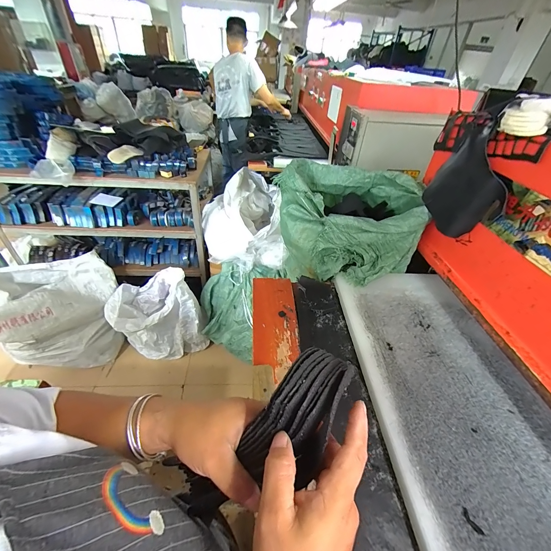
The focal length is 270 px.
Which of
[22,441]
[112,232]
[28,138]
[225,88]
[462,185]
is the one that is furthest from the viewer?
[225,88]

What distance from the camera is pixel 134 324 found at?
4.709 feet

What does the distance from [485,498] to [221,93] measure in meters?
2.590

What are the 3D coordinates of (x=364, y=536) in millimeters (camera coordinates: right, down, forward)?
(131, 387, 395)

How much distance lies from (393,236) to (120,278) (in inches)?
60.94

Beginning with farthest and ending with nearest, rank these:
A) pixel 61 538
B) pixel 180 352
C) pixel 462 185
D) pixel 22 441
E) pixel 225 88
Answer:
1. pixel 225 88
2. pixel 180 352
3. pixel 462 185
4. pixel 22 441
5. pixel 61 538

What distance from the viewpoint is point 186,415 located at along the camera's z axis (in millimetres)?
259

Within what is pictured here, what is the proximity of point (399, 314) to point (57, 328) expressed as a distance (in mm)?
1587

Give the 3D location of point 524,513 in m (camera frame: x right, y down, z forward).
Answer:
(0.367, 0.351, 0.393)

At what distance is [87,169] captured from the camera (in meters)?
1.201

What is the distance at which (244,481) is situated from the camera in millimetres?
233

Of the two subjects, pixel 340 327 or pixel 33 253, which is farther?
pixel 33 253

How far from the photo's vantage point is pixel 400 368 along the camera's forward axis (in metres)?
0.567

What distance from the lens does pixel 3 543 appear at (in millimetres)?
146

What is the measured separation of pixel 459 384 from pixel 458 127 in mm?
611

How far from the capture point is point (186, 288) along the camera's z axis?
137.9cm

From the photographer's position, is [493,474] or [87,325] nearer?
[493,474]

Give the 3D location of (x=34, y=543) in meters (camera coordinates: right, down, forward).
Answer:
(-0.134, 0.149, 0.148)

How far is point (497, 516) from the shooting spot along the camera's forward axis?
0.389 meters

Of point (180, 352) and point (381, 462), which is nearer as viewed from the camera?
point (381, 462)

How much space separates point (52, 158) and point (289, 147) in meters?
1.281

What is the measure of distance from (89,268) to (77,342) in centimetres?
41.1

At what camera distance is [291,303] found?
0.721 metres
